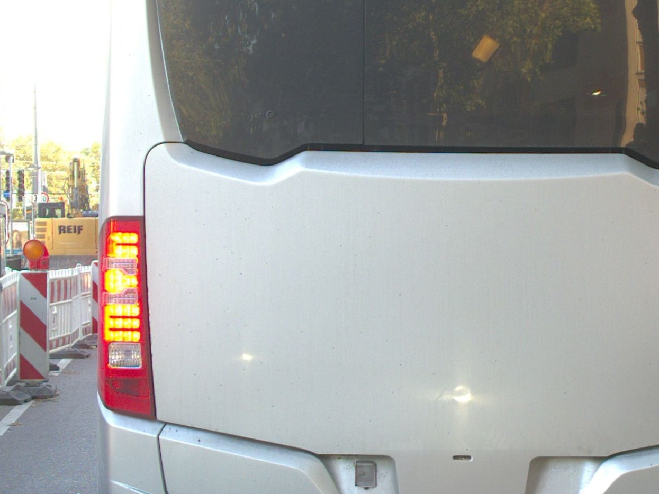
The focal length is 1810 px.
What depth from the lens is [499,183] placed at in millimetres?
6029

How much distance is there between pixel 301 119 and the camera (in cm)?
606

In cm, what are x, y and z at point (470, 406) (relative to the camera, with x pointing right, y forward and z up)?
(47, 608, -53)

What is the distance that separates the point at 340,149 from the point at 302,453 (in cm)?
102

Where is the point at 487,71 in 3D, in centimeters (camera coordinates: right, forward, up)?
(53, 609, 58)

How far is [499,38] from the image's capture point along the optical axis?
6.07 metres

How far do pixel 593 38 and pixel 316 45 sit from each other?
0.93 metres

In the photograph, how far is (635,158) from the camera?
240 inches

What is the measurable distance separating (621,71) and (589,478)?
1.37m

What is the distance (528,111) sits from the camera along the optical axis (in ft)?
19.9

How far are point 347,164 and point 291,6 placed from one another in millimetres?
801

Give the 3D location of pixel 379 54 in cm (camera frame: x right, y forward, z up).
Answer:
(17, 609, 64)

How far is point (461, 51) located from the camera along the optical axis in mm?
6056

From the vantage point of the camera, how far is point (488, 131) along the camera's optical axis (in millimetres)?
6135

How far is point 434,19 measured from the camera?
19.9 feet

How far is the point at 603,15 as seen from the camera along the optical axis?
6080 millimetres

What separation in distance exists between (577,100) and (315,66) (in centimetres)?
89

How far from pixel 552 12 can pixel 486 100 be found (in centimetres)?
37
